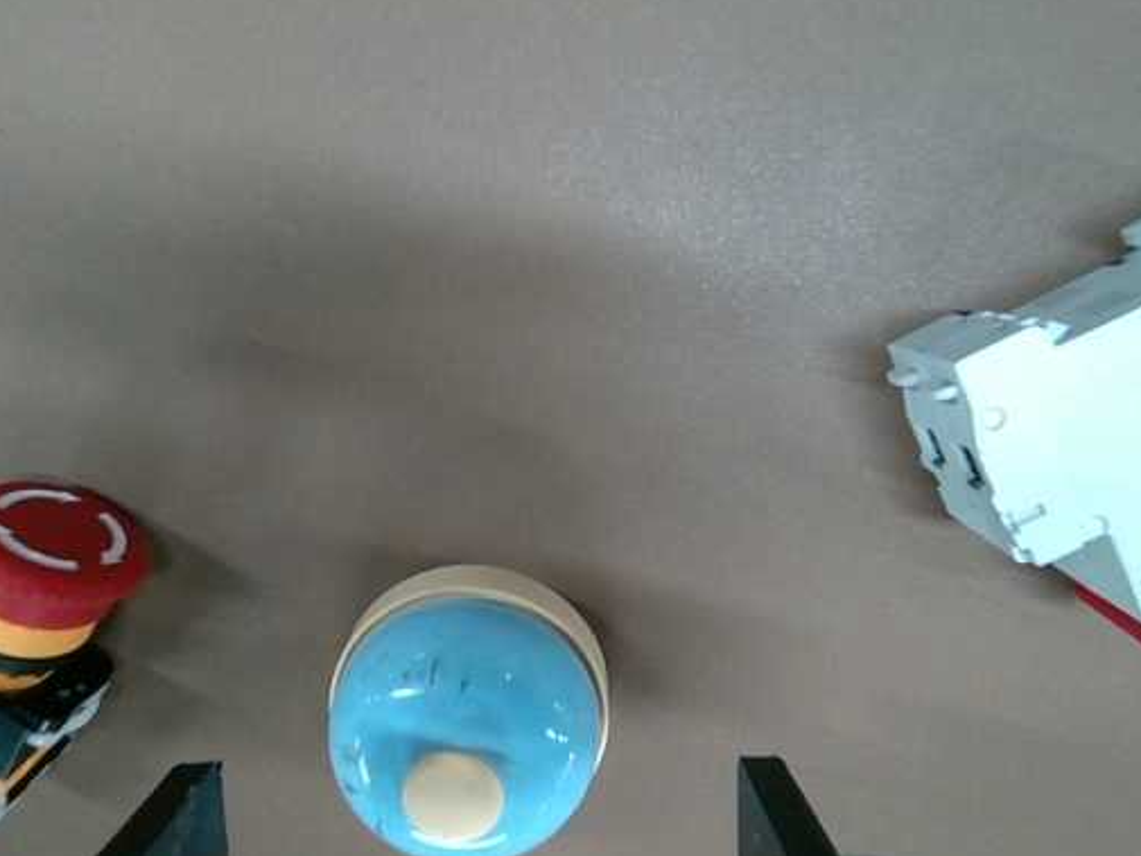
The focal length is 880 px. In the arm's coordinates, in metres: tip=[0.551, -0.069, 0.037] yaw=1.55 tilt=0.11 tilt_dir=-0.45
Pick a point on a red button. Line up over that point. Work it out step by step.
Red button: pixel (48, 554)
Spot straight below the gripper: (484, 757)
Gap right in the picture ≈ -0.088 m
Gap up in the picture ≈ 0.038 m
Picture right, in the arm's axes = (cos(yaw), sin(yaw)) = (cos(1.55), sin(1.55)) = (0.021, 1.000)
Picture up, in the arm's axes = (-sin(yaw), cos(yaw)) = (-1.000, 0.021)
Move = gap right × picture right + gap up × picture up = -0.088 × (0.021, 1.000) + 0.038 × (-1.000, 0.021) = (-0.040, -0.087) m
Target = tip + move = (0.551, -0.069) + (-0.040, -0.087) = (0.511, -0.156) m
Length of the move = √((-0.040)² + (-0.087)²) = 0.096 m
Lined up before moving (within 0.02 m)? 0.096 ≥ 0.02, so no
